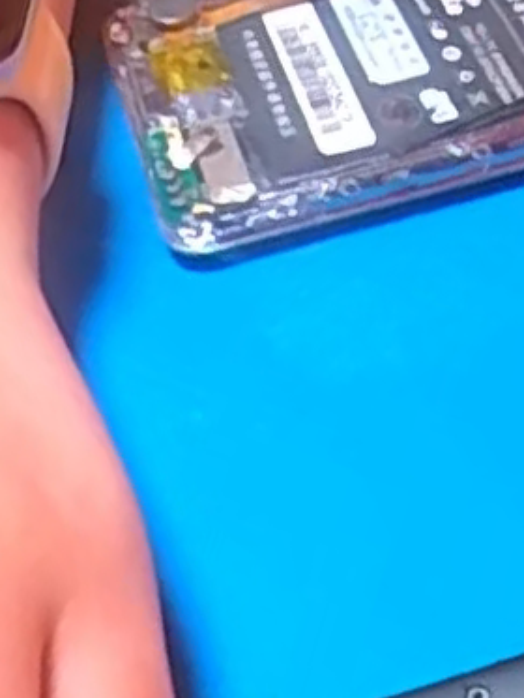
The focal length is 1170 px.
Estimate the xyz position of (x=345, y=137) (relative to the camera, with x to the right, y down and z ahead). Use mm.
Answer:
(15, -39, 212)

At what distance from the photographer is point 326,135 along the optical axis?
0.213m

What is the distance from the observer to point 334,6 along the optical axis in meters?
0.235

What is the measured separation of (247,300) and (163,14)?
68 millimetres

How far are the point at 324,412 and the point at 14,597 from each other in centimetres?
9.8

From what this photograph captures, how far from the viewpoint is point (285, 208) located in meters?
0.201

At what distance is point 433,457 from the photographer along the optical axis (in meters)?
0.210

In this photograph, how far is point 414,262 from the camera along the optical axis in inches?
7.99

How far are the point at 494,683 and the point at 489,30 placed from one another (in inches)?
5.21

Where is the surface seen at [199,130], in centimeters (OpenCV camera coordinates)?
(-1.1, -4.0, 21.6)

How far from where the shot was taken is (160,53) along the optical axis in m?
0.232

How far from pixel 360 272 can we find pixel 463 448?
37 millimetres

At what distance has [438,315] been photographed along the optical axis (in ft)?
0.668

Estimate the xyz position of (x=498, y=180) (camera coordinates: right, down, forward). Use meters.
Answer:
(0.042, -0.030, 0.206)

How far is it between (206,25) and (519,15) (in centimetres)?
6.3

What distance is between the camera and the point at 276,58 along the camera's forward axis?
228 mm

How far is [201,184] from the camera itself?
20.9 centimetres
